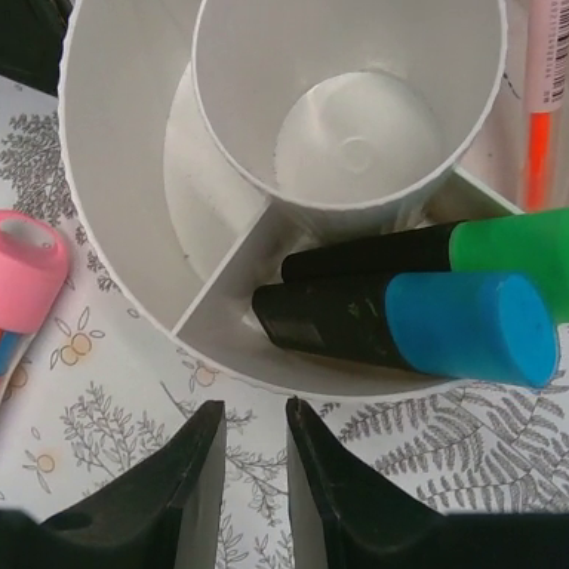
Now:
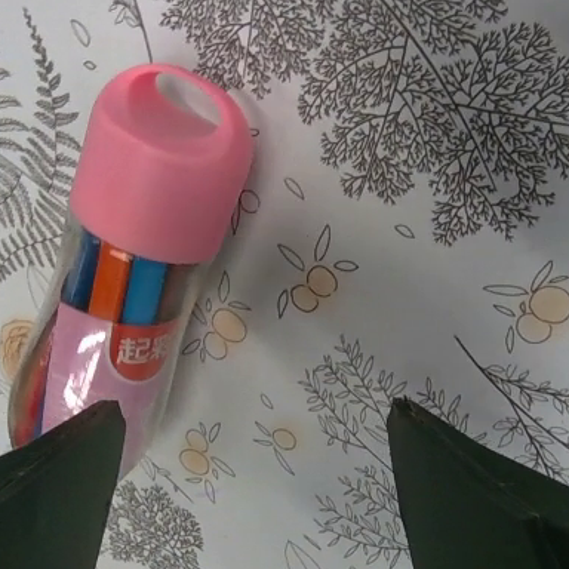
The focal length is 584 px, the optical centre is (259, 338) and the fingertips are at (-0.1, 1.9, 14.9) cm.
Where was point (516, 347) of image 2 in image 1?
[195, 389]
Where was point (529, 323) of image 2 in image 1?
[202, 373]
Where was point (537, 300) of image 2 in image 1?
[205, 358]
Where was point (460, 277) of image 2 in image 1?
[163, 344]
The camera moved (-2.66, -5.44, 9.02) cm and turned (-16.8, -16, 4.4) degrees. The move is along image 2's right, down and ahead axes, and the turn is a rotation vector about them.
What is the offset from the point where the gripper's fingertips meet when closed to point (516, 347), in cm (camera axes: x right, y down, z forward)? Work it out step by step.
Match in image 1: (195, 389)
Lens distortion: small
Corrected for the turn = (195, 389) rotated by (16.8, 16, -4.4) degrees = (358, 213)
Disparity in x = 358 - 516 = -158 px
Pixels from centre = 358 - 259 = 99 px
Depth = (focal length * move right - pixels from centre * move ahead) / disparity = (584 * (-2.66) - 99 * 9.02) / (-158) = (-1553.44 - 892.98) / (-158) = -2446.42 / (-158) = 15.5 cm
Right of the camera = (x - centre x) * depth / focal length = (516 - 259) * 15.5 / 584 = 6.8 cm
Down from the camera = (y - centre y) * depth / focal length = (347 - 338) * 15.5 / 584 = 0.2 cm
From the fingertips = (right, down, depth) - fingertips = (6.8, 0.2, 15.5) - (-0.1, 1.9, 14.9) = (6.9, -1.7, 0.6) cm
Would the fingertips close on that exact spot? no
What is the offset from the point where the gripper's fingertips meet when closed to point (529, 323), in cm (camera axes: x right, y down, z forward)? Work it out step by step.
Match in image 1: (202, 373)
Lens distortion: small
Corrected for the turn = (202, 373) rotated by (16.8, 16, -4.4) degrees = (364, 196)
Disparity in x = 364 - 529 = -165 px
Pixels from centre = 364 - 259 = 105 px
Depth = (focal length * move right - pixels from centre * move ahead) / disparity = (584 * (-2.66) - 105 * 9.02) / (-165) = (-1553.44 - 947.1) / (-165) = -2500.54 / (-165) = 15.2 cm
Right of the camera = (x - centre x) * depth / focal length = (529 - 259) * 15.2 / 584 = 7.0 cm
Down from the camera = (y - centre y) * depth / focal length = (323 - 338) * 15.2 / 584 = -0.4 cm
From the fingertips = (right, down, depth) - fingertips = (7.0, -0.4, 15.2) - (-0.1, 1.9, 14.9) = (7.1, -2.3, 0.3) cm
Would the fingertips close on that exact spot? no
